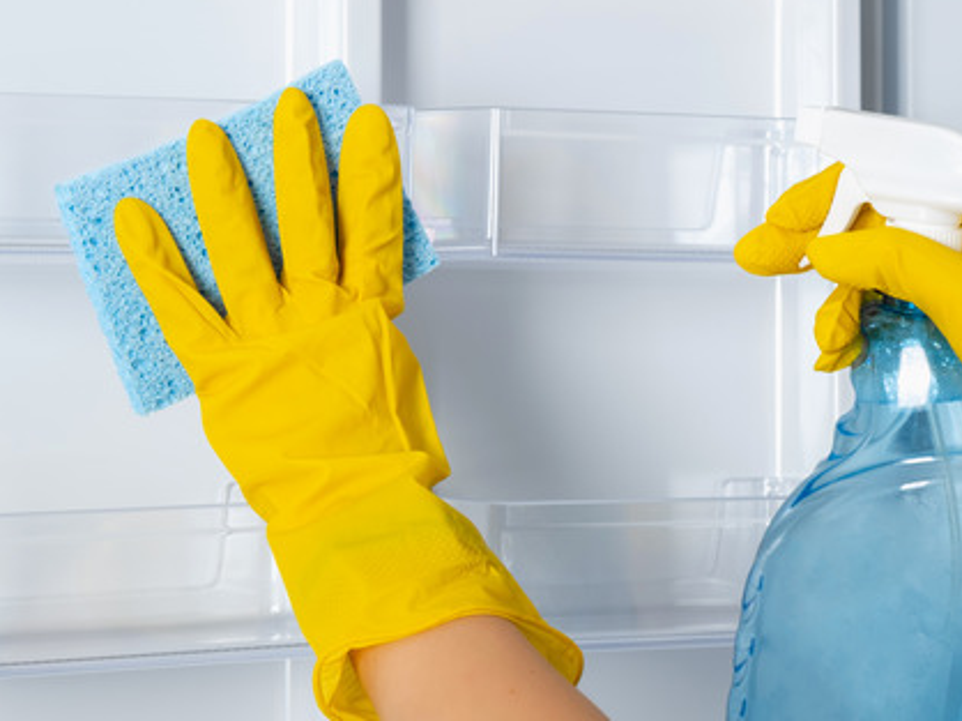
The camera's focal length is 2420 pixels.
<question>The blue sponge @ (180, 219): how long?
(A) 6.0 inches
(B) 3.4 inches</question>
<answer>(A)</answer>
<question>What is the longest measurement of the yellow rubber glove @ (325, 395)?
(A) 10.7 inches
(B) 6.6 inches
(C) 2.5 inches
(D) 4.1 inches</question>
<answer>(A)</answer>
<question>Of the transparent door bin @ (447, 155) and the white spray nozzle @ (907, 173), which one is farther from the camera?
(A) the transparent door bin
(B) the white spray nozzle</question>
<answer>(A)</answer>
